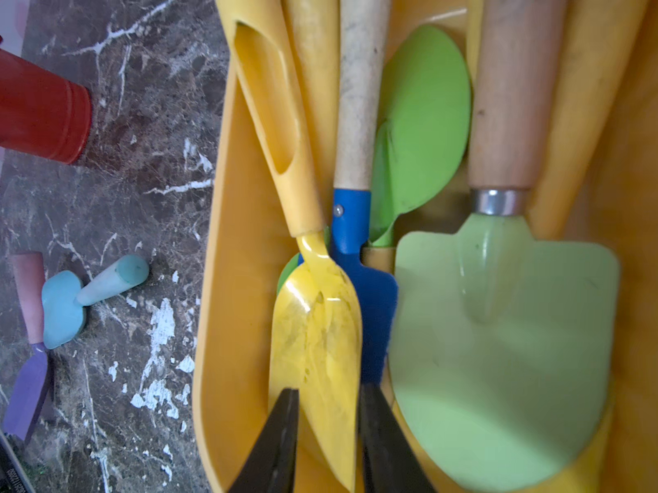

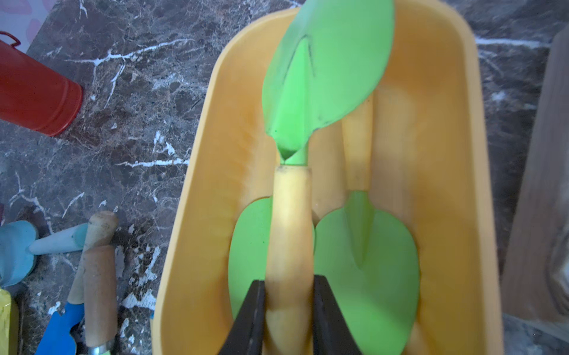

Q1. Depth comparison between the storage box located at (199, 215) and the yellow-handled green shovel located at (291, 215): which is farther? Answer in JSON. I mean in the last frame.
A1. {"result": "storage box"}

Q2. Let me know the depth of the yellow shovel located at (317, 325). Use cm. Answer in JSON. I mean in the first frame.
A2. {"result_cm": 13.5}

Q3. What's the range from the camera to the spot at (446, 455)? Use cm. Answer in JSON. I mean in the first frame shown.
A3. {"result_cm": 11.4}

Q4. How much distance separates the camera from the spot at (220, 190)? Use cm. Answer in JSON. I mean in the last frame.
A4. {"result_cm": 16.1}

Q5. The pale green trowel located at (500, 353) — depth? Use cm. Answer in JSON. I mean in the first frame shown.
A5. {"result_cm": 10.7}

